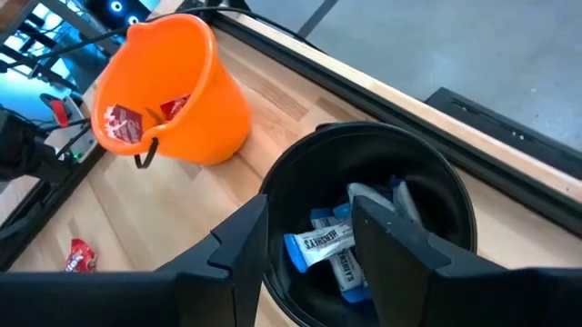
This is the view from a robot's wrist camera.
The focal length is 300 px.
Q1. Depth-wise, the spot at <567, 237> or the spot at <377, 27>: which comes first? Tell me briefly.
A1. That's the spot at <567, 237>.

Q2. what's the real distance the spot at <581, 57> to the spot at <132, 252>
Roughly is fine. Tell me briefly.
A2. Somewhere around 1446 millimeters.

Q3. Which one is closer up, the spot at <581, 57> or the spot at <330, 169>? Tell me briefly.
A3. It looks like the spot at <330, 169> is nearer.

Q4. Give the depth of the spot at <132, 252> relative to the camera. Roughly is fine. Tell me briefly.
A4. Its depth is about 416 millimeters.

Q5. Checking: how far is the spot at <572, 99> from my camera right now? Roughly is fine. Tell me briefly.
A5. Depth: 974 millimeters.

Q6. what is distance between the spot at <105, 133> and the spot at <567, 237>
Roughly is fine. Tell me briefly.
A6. It comes to 441 millimeters.

